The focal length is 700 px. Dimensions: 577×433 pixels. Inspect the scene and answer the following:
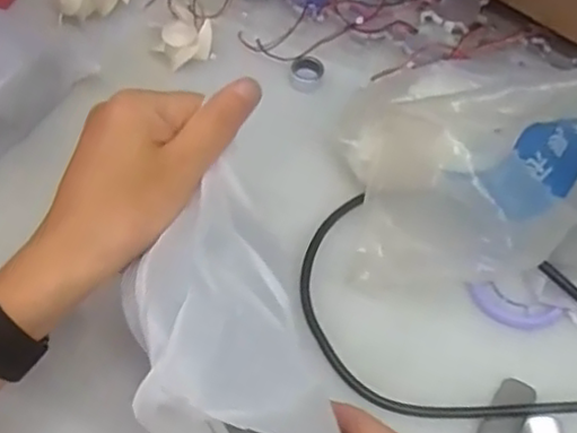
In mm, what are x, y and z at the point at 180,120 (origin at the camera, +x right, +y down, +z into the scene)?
(-52, -45, 328)

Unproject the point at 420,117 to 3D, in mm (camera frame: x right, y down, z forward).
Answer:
(70, -55, 408)

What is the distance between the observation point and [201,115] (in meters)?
0.334

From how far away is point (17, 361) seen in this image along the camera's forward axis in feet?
1.037

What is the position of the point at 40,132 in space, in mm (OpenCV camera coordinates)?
(-166, -56, 451)

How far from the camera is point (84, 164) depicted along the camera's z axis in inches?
12.19

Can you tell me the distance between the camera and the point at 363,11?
0.516 m

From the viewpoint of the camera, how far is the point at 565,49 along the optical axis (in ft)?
1.694

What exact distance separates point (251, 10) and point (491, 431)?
321 millimetres

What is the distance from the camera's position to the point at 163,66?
493 millimetres

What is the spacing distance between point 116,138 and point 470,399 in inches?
9.26

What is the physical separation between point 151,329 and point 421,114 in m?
0.203

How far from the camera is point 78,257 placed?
29.7 centimetres

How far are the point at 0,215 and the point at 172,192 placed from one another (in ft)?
0.588

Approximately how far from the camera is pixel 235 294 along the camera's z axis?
0.288 m

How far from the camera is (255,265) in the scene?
0.998ft
